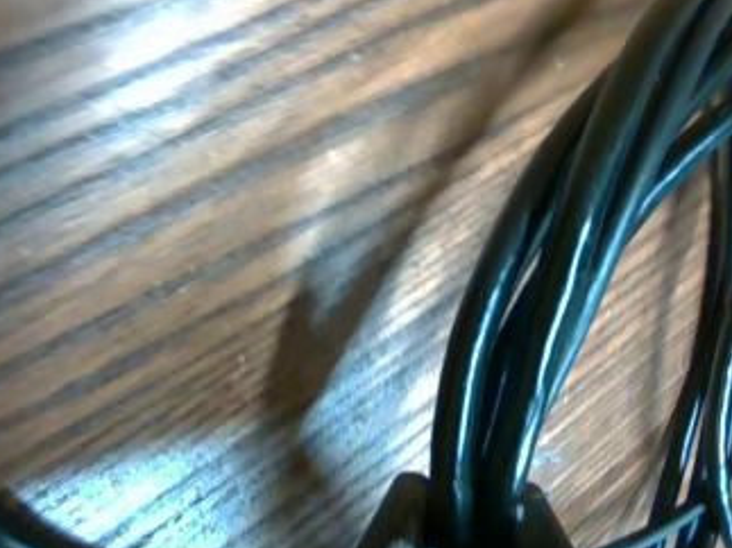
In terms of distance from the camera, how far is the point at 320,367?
0.354ft

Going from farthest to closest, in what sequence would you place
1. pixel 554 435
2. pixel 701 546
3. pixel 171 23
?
pixel 701 546, pixel 554 435, pixel 171 23

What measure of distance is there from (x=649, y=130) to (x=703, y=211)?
0.07 m

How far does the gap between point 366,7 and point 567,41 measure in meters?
0.04

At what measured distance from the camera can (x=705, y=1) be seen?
0.09 meters

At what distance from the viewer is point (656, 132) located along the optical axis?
0.284ft

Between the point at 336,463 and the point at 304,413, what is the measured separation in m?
0.01

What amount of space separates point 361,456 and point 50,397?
0.05 meters

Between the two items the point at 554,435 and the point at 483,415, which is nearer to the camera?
the point at 483,415

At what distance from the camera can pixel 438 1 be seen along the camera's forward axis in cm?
9.7

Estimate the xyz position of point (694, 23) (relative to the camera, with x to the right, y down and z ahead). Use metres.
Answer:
(0.044, -0.033, 0.092)

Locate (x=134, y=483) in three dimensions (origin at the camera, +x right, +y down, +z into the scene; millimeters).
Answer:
(-29, 27, 99)

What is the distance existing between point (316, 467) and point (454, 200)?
0.148 ft

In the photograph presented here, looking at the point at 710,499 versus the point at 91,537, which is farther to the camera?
the point at 710,499

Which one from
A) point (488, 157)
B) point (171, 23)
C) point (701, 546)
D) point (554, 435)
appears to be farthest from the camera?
point (701, 546)

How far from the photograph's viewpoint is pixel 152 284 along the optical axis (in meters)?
0.09

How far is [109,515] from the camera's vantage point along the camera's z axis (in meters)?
0.10

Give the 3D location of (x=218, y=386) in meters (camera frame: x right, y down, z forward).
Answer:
(-0.019, 0.015, 0.101)

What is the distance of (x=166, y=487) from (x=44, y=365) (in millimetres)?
24

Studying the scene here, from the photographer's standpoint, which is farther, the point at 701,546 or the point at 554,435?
the point at 701,546

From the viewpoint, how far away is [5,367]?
8.7 cm

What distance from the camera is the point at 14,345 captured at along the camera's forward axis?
0.09 meters

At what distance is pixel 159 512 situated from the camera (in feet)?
0.34
